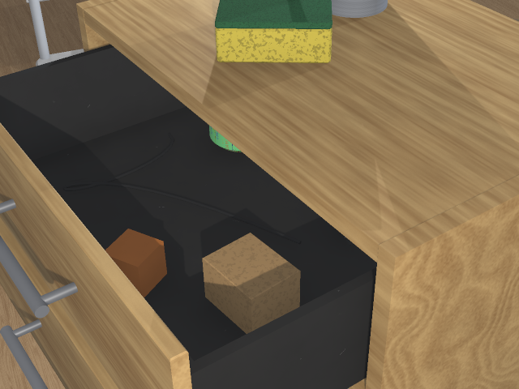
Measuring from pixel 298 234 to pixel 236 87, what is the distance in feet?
0.49

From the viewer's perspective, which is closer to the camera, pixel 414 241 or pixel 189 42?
pixel 414 241

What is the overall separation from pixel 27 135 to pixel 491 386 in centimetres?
50.2

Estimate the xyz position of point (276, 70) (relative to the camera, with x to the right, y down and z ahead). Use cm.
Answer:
(1.5, -10.6, 69.0)

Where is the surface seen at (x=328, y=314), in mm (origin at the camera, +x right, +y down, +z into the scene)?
(45, 78, 527)

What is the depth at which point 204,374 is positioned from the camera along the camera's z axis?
1.585 feet

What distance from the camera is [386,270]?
0.51 m

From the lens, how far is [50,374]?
6.438 feet

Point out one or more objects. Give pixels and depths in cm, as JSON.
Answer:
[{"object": "cube", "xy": [139, 259], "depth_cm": 65.0}]

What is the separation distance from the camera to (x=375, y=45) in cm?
72.4

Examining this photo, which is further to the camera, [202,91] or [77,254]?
[202,91]

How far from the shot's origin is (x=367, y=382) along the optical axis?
1.904 feet

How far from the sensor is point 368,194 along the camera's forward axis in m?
0.55

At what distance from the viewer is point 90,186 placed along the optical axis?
0.79 meters

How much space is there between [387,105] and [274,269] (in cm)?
15.8

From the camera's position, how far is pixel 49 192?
23.00 inches

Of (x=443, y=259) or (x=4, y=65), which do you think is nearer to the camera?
(x=443, y=259)

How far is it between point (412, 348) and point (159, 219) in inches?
11.27
